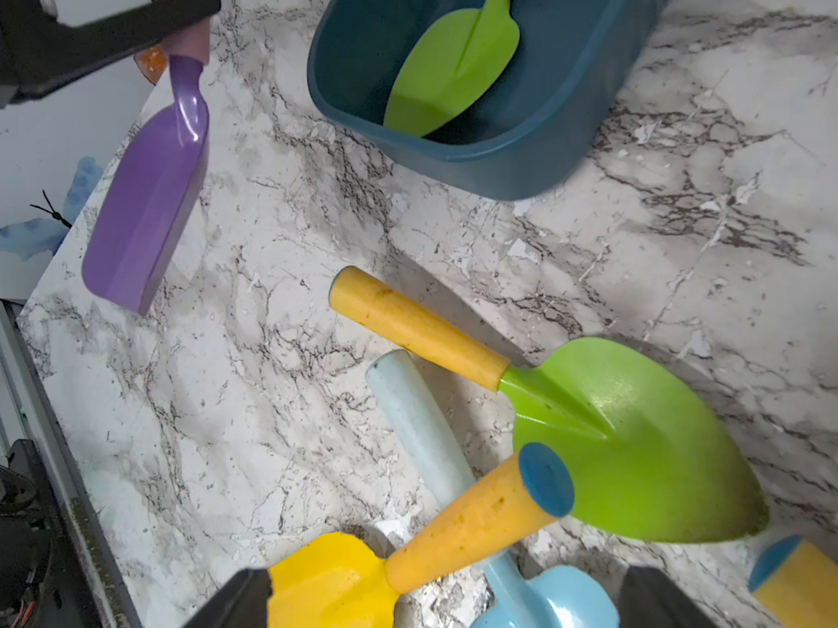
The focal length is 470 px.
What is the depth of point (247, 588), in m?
0.093
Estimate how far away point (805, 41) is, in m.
0.210
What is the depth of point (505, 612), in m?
0.204
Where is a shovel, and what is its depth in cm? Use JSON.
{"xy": [666, 482], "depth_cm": 18.8}
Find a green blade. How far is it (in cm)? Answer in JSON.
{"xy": [464, 49], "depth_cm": 28.2}
